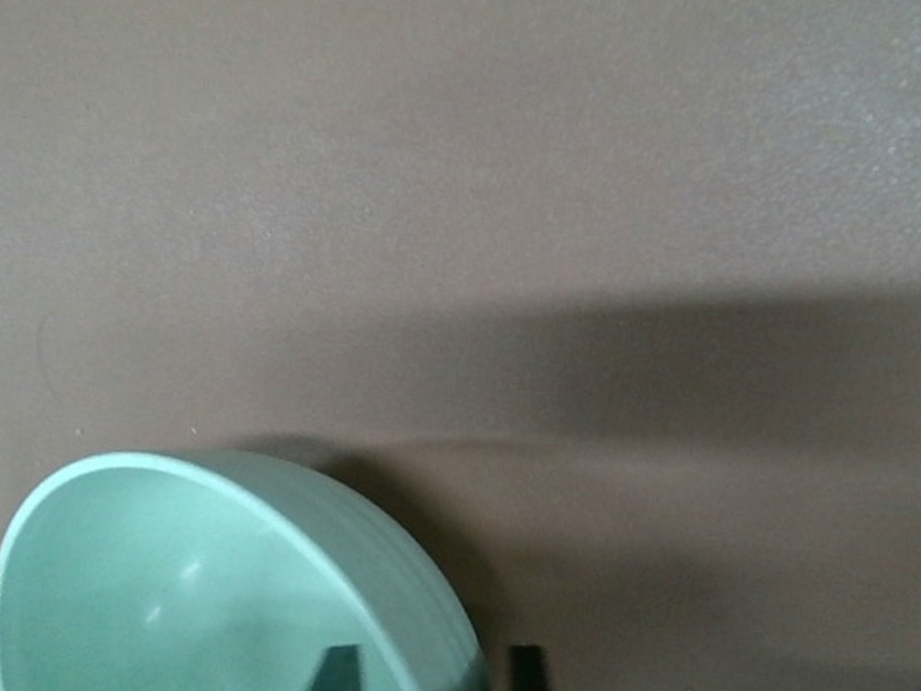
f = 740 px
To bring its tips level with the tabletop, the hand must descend 0.9 inches.
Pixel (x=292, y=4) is 0.0 inches above the tabletop.
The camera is 5.9 inches above the tabletop.
